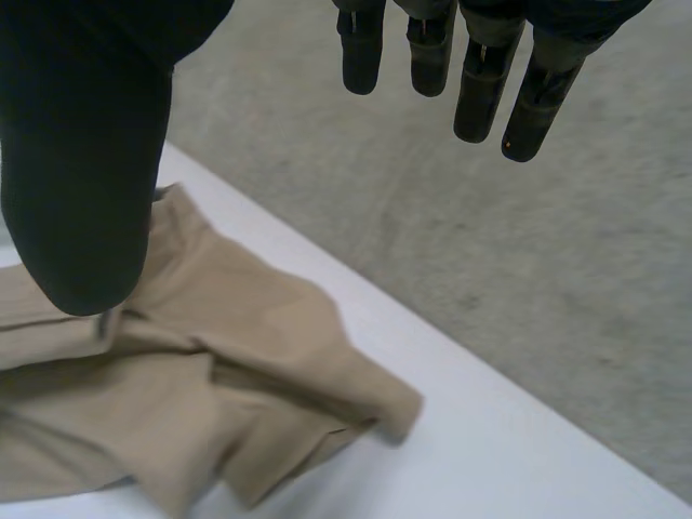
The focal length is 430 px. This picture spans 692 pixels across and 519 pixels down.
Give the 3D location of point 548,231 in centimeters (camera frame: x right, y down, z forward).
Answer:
(30.3, -3.5, 62.2)

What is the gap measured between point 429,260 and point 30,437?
22.07 inches

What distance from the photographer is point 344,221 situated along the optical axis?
0.772 metres

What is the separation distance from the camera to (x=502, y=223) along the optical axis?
0.649m

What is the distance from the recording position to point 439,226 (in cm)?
69.4

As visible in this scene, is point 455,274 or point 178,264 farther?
point 455,274

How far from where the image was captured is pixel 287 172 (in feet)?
2.665

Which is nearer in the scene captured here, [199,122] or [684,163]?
[684,163]

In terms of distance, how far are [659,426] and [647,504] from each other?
0.340 feet

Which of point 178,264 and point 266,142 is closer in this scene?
point 178,264

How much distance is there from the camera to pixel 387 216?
2.407 feet

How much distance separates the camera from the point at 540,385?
0.658 m

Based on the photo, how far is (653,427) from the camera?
596 mm

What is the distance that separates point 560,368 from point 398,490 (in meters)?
0.334

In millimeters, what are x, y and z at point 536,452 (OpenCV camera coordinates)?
(261, 263, 566)

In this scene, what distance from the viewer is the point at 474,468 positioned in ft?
1.701

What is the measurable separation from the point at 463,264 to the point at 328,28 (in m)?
0.466

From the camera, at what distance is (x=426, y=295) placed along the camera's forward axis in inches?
28.40

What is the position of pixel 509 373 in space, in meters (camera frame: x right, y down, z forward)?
(0.267, 0.187, 0.676)

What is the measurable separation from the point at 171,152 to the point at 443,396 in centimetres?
71.6

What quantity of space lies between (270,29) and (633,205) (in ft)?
2.198
